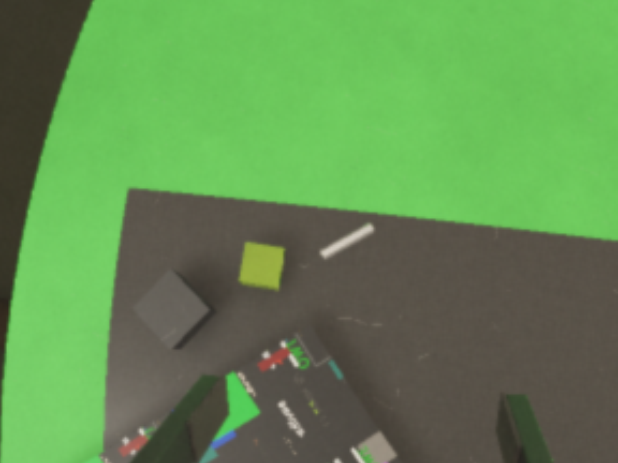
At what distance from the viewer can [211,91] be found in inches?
17.29

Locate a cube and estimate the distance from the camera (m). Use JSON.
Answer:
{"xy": [262, 266], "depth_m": 0.384}

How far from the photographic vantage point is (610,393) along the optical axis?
402mm

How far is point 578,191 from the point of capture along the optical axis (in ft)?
1.436

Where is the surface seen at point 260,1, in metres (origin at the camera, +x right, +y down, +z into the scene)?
(-0.050, -0.207, 0.459)

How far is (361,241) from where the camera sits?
0.420 metres

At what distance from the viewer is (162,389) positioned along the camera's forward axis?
1.283ft

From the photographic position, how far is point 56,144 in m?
0.425

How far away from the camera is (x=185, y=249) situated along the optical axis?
41.2cm

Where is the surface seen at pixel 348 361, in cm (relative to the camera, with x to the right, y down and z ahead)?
(2.9, 9.9, 40.1)

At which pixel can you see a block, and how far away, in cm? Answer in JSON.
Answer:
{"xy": [174, 309], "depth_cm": 36.4}

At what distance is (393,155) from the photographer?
435 mm
